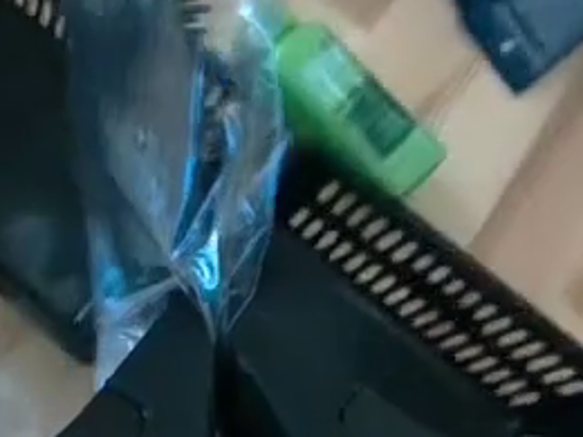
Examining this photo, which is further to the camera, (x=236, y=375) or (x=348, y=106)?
(x=348, y=106)

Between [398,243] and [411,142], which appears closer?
[398,243]

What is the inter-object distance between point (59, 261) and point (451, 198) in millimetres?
178

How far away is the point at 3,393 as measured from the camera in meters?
0.250

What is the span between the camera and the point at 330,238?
0.291 meters

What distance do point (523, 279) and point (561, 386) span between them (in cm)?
7.1

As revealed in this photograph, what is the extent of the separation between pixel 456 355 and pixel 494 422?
0.109 ft

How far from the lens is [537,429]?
302mm

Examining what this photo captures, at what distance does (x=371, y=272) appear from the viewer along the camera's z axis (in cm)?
29.4

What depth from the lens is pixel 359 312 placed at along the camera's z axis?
0.308 metres

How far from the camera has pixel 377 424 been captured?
0.069 meters

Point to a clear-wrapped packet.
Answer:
(167, 48)

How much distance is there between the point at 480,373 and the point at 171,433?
257 millimetres

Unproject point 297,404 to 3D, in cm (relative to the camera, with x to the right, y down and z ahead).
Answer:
(0.0, 1.8, 7.2)

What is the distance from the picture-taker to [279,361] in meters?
0.082

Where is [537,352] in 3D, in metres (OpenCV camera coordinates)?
(0.085, 0.048, 0.283)

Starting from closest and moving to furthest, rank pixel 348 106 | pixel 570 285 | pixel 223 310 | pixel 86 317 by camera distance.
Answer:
1. pixel 223 310
2. pixel 86 317
3. pixel 348 106
4. pixel 570 285

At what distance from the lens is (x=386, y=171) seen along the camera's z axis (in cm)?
30.8
